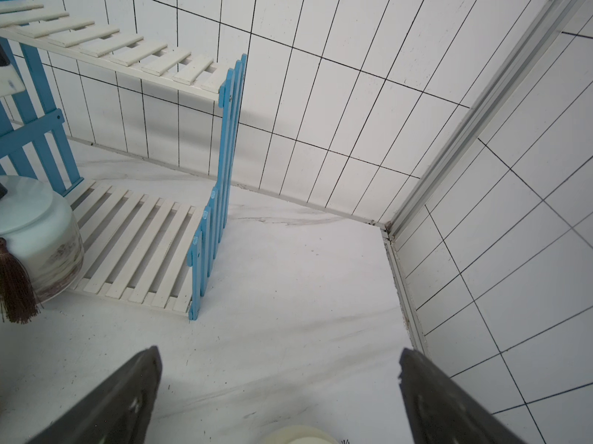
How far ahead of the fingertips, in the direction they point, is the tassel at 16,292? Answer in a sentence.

Looking down the gripper's axis, the fingertips are behind the tassel at 16,292 by 13.9 centimetres.

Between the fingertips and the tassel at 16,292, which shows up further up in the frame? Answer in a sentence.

The tassel at 16,292 is further up in the frame.

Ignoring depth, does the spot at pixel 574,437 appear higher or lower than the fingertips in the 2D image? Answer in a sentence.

The spot at pixel 574,437 is lower in the 2D image.

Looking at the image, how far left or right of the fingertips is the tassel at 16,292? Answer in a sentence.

The left-right offset of the tassel at 16,292 with respect to the end effector is 28.1 centimetres to the left.

